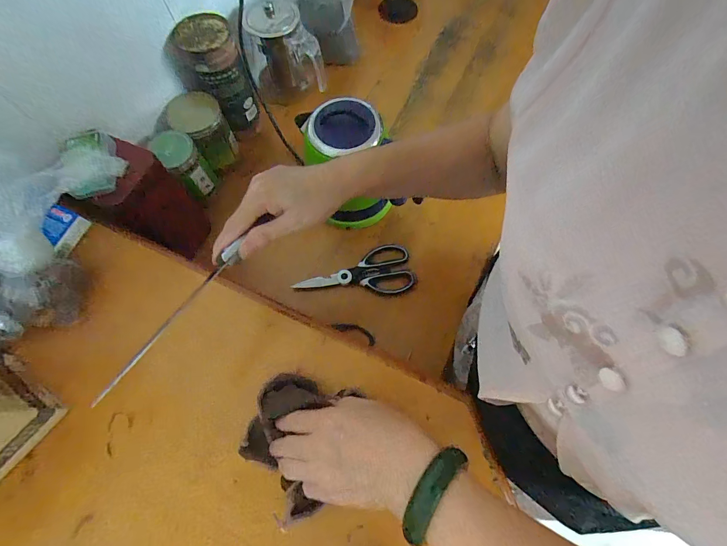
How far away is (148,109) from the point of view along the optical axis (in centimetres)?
62.8

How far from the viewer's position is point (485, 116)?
0.36 meters

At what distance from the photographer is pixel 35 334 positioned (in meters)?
0.39

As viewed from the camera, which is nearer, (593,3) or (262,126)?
(593,3)

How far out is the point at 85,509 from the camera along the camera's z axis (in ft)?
1.10

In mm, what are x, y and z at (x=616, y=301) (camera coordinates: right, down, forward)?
(127, 14, 176)

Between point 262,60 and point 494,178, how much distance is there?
1.565ft

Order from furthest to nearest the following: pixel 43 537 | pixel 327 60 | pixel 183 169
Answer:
pixel 327 60 → pixel 183 169 → pixel 43 537

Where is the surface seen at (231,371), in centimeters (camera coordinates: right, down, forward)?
(-14.8, 10.9, 39.2)

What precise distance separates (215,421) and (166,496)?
0.08 m

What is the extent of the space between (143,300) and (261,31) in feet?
1.61

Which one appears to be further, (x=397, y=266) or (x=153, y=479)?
(x=397, y=266)

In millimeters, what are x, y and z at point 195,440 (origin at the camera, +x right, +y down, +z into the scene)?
(-176, 176, 367)

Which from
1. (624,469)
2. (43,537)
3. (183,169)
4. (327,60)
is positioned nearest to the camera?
(624,469)

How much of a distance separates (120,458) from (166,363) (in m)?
0.10

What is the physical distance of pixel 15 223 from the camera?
370 mm

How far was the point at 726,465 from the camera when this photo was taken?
0.14m

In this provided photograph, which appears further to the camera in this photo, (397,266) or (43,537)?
(397,266)

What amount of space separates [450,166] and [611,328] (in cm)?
24.9

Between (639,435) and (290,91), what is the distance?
29.76 inches

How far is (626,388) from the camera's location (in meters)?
0.17

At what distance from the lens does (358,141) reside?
0.48m

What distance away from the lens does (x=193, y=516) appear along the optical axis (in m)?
0.34
